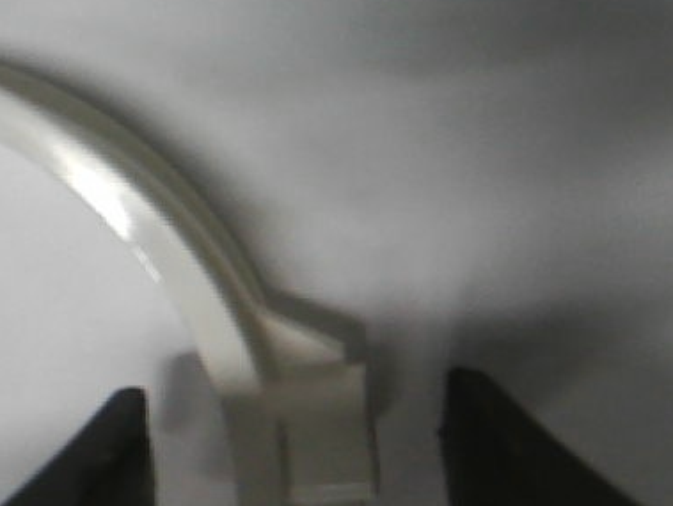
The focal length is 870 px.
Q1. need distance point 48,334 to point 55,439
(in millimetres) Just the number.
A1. 17

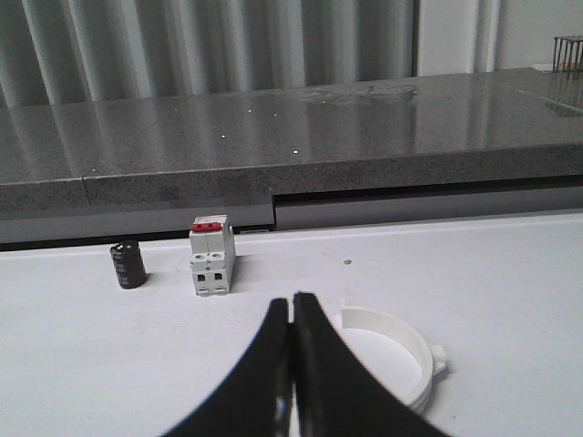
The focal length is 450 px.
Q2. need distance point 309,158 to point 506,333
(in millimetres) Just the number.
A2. 290

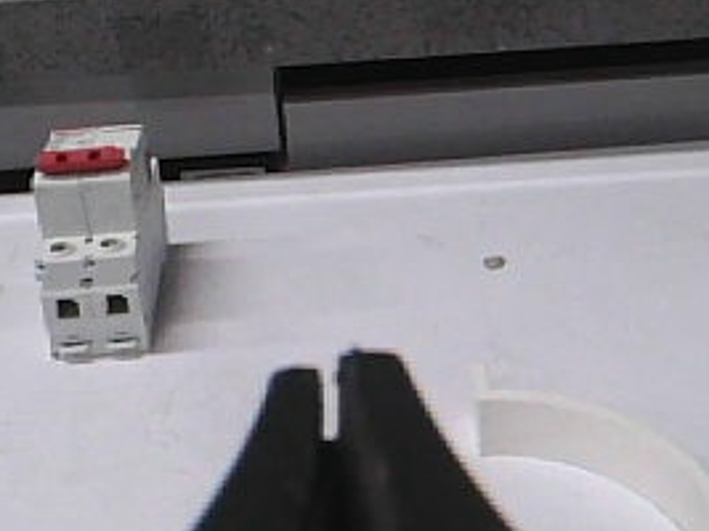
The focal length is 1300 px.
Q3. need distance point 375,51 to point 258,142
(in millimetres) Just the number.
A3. 79

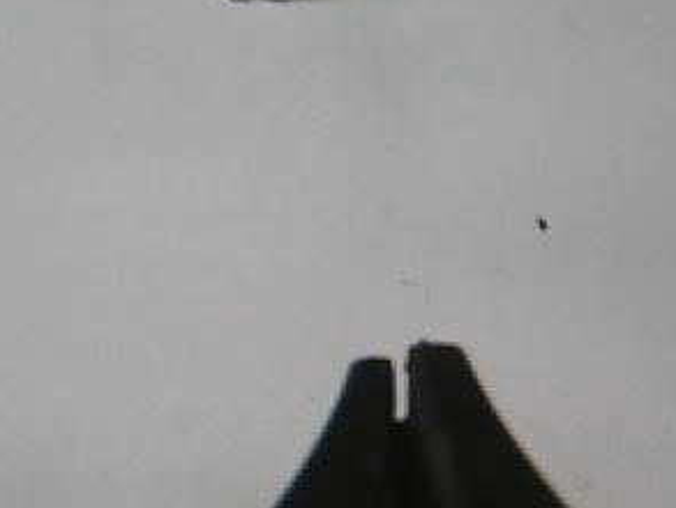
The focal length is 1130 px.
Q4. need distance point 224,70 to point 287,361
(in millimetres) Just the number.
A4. 146

